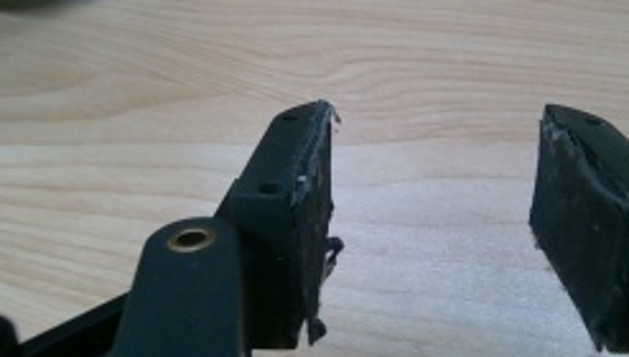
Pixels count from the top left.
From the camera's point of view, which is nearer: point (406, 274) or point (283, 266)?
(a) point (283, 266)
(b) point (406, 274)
(a)

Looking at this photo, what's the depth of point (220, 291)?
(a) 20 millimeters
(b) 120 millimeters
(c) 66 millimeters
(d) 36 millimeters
(c)

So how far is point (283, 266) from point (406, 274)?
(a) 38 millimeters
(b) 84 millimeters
(b)

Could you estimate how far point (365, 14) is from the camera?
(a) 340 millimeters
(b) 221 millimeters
(b)

